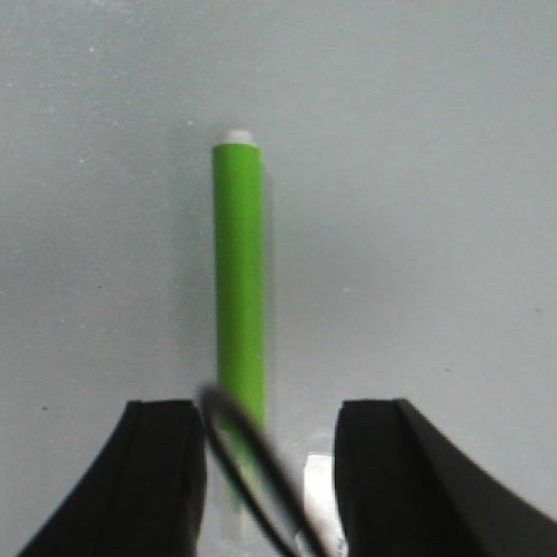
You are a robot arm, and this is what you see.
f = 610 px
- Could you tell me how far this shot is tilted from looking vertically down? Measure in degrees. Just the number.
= 3
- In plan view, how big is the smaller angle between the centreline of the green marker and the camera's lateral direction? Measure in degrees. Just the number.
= 89
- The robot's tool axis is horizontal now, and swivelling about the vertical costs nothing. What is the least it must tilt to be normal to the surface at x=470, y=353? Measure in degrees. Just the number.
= 90
